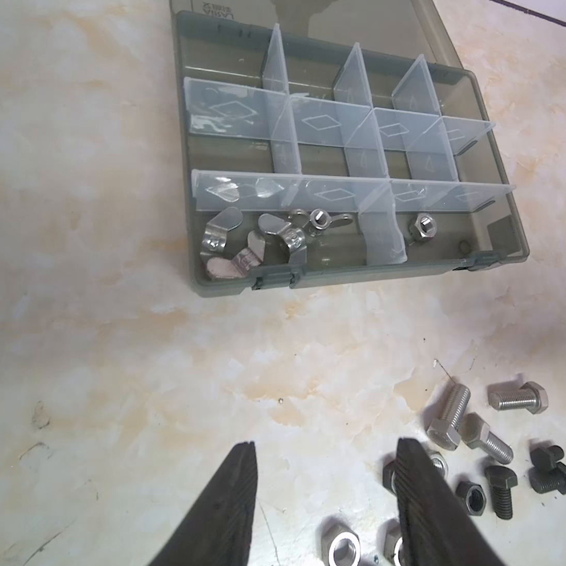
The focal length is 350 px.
### Move the jaws to point at the hex nut at (470, 494): how far each way? Use a full sentence.
Depth aside, aligning with the hex nut at (470, 494) needs a move of 12.4 centimeters to the right and 19.4 centimeters down.

### what in-plane offset gets the end effector aligned with the silver nut at (340, 543) in the wrist cam view
Use a full sentence.
Getting the TCP in line with the silver nut at (340, 543) takes 1.4 centimeters to the right and 17.8 centimeters down.

### What distance along the pointing axis separates the jaws from the silver nut at (340, 543)? Use a full sentence.
Ignoring sideways offset, the silver nut at (340, 543) is ahead of the fingertips along the approach axis by 7.1 centimeters.

### How far does the hex nut at (470, 494) lie from the point of view of this shot? Use a full sentence.
The hex nut at (470, 494) has a depth from the camera of 28.2 centimeters.

